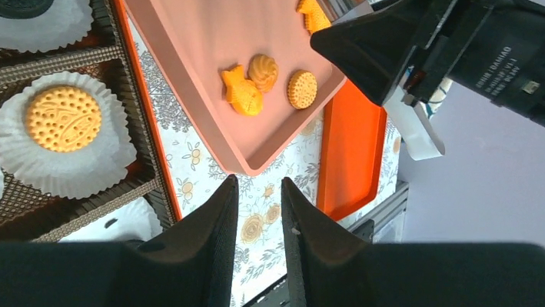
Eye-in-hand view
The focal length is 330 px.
To crop this photo so the swirl at (x=262, y=69) stays in but the round cookie at (x=63, y=111) is cut off, which side should I trim from, right or left?
Left

Which edge of the photo, right or left, is the round cookie at (x=63, y=111) nearer to?
Left

